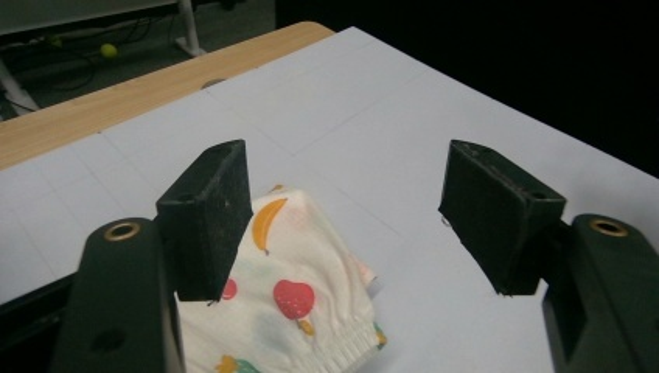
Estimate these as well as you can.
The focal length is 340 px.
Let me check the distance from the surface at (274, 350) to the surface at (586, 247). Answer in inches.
About 7.1 in, straight-line.

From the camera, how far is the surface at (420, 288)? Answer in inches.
Estimated at 10.3 in.

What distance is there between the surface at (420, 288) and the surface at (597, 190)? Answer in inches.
Looks like 9.7 in.

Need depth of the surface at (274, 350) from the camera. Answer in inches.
About 7.9 in.

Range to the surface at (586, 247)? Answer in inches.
It's about 2.6 in away.

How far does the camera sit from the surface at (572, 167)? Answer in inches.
That's 14.8 in.

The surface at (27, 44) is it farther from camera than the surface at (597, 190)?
Yes.

